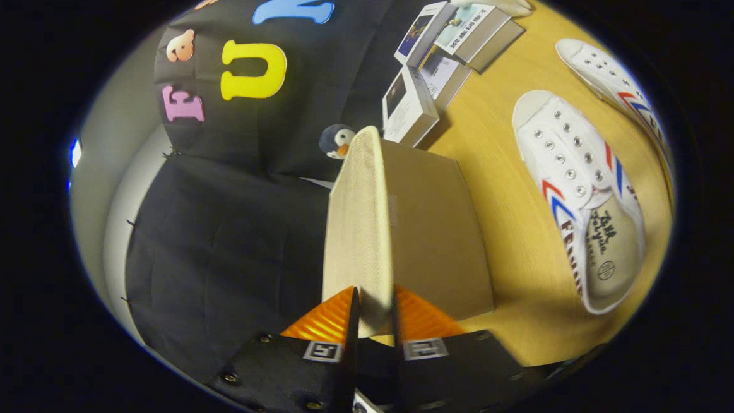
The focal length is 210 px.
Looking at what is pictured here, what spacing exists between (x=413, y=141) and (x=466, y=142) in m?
0.116

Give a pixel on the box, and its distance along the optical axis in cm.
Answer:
(437, 230), 21.8 cm

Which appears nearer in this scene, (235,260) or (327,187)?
(235,260)

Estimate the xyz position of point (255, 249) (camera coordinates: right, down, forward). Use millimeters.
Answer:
(-511, 222, 832)

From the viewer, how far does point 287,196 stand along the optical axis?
1030 mm

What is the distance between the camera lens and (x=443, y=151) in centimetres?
36.8

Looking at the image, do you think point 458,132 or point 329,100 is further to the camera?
point 329,100

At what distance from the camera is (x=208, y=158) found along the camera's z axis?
93.0 centimetres

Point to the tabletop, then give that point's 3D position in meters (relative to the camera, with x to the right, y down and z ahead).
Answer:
[492,129], at (0.188, -0.133, 0.250)

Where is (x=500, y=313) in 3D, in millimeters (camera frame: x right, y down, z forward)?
(172, 160, 192)

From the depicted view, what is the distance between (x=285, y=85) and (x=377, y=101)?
0.382 meters

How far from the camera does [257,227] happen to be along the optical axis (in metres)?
0.886

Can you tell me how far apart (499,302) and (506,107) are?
1.020ft

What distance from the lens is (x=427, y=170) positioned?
0.266 meters

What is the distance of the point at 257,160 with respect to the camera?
102.9 centimetres

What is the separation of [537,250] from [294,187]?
3.574ft

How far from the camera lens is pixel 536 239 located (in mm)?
173

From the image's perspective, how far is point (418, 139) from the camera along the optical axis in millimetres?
387

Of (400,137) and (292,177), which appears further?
(292,177)
